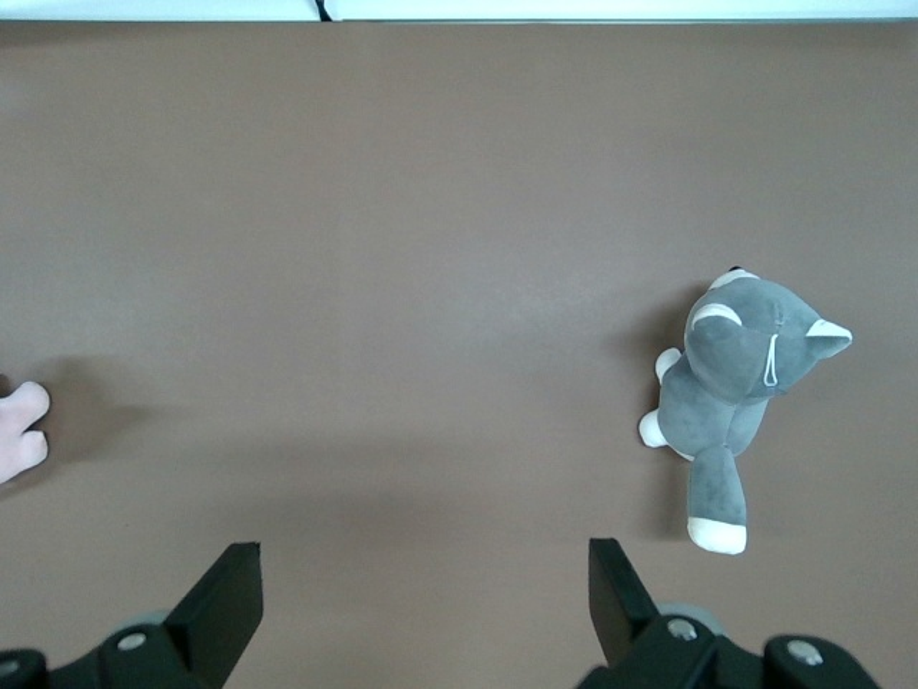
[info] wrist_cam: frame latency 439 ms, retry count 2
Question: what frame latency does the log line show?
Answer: the log line shows a frame latency of 439 ms.

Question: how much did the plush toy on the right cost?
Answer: i can't tell its price from a photo.

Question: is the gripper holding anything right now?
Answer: no, it's empty

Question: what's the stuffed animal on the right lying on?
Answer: it's lying on a plain brownish surface.

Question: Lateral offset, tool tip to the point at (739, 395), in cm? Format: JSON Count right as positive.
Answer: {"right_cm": 27.0}

